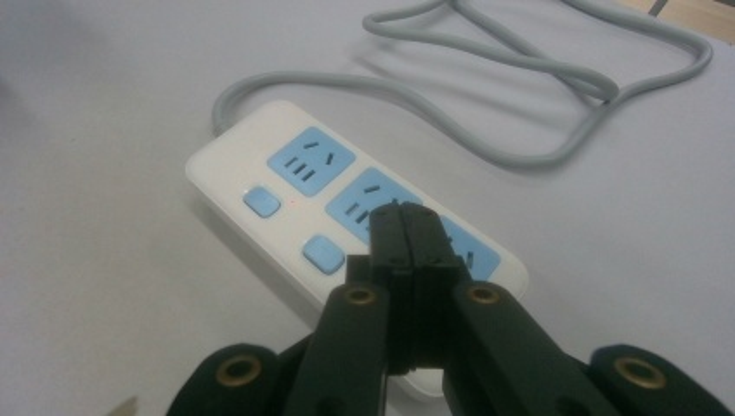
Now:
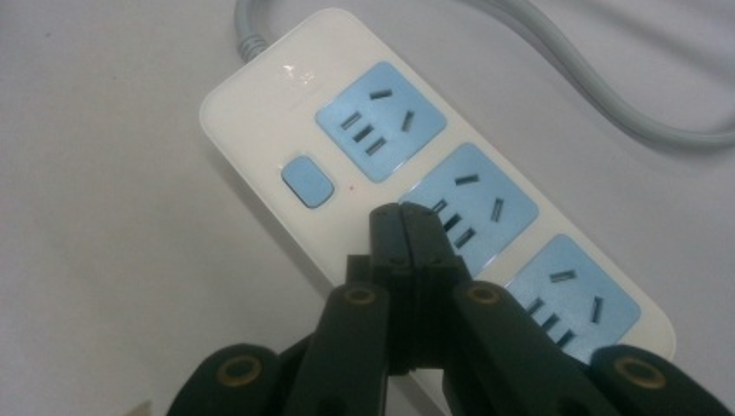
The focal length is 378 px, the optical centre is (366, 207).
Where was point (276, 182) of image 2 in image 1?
[239, 204]
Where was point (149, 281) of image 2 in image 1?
[138, 302]
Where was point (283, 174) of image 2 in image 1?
[244, 198]
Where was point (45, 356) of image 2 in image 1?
[41, 372]
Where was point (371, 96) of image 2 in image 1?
[305, 146]
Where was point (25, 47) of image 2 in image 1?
[55, 149]
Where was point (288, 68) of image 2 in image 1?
[248, 135]
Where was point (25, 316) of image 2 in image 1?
[27, 342]
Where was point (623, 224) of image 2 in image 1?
[499, 222]
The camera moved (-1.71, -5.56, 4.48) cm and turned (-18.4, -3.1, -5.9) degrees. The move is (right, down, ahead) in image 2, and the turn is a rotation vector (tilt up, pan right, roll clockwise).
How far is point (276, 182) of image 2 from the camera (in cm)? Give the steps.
Same point in image 1: (239, 204)
Lens distortion: small
Corrected for the turn = (239, 204) rotated by (18.4, 3.1, 5.9) degrees = (262, 66)
Shift in y = 66 − 182 = -116 px
Pixels from centre = 66 − 207 = -141 px
Depth = (focal length × move down − pixels from centre × move ahead) ÷ shift = (378 × (-5.56) − (-141) × 4.48) ÷ (-116) = (-2101.68 − (-631.68)) ÷ (-116) = -1470 ÷ (-116) = 12.7 cm
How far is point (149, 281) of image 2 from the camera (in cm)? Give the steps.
Same point in image 1: (138, 302)
Lens distortion: small
Corrected for the turn = (138, 302) rotated by (18.4, 3.1, 5.9) degrees = (167, 156)
Shift in y = 156 − 281 = -125 px
Pixels from centre = 156 − 207 = -51 px
Depth = (focal length × move down − pixels from centre × move ahead) ÷ shift = (378 × (-5.56) − (-51) × 4.48) ÷ (-125) = (-2101.68 − (-228.48)) ÷ (-125) = -1873.2 ÷ (-125) = 15.0 cm
